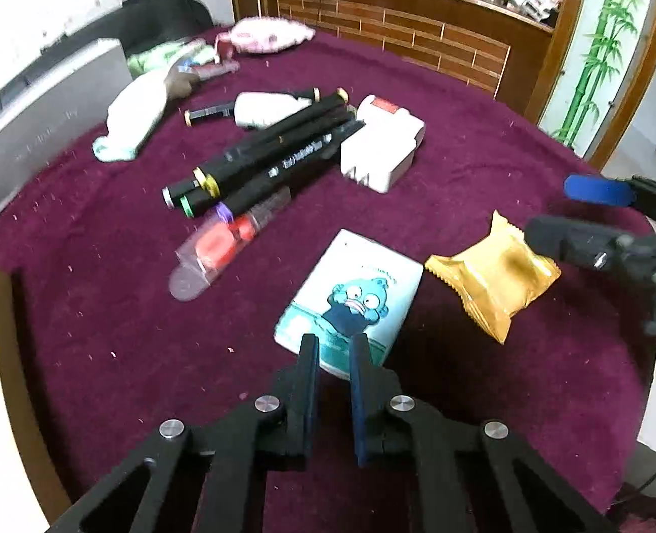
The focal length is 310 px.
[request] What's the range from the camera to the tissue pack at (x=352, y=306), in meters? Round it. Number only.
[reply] 0.15
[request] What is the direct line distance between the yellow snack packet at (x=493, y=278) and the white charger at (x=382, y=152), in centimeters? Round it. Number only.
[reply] 12
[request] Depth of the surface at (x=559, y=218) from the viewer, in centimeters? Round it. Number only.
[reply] 10
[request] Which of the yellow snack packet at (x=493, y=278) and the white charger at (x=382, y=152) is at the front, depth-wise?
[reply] yellow snack packet
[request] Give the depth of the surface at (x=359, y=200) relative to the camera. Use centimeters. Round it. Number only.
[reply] 22
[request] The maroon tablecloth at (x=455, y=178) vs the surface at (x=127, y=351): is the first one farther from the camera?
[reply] Yes
